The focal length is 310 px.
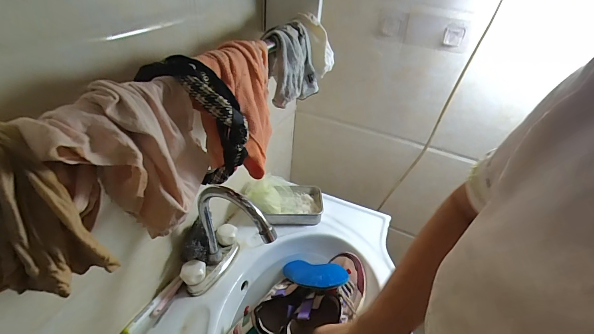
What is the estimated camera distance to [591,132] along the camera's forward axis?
0.174m

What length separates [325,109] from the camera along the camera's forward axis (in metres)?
0.809

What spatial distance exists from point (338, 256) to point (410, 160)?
34.7cm

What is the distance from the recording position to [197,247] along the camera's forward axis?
21.96 inches

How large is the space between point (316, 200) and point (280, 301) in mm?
275

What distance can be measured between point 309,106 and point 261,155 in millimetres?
407

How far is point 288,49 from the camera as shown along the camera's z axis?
473 mm

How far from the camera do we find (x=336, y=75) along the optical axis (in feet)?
2.385

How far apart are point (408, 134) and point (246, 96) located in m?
0.500

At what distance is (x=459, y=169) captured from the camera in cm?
89.0

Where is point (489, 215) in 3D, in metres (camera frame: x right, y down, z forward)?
(0.146, 0.037, 0.235)

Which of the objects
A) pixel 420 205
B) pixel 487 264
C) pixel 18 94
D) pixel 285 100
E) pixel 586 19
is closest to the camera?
pixel 487 264

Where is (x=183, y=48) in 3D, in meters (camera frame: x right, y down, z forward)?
(-0.160, -0.168, 0.446)

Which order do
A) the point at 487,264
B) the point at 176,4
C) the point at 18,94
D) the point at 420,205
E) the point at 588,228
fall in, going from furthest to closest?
1. the point at 420,205
2. the point at 176,4
3. the point at 18,94
4. the point at 487,264
5. the point at 588,228

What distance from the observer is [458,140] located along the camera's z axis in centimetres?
74.0

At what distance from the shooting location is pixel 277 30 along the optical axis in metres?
0.459

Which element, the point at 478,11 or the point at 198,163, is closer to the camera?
the point at 198,163

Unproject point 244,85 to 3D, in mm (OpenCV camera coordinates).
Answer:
(-64, -100, 385)

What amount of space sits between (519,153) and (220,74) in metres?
0.290

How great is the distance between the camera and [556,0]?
544mm

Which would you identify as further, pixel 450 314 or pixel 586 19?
pixel 586 19

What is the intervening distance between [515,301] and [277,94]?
0.388 metres
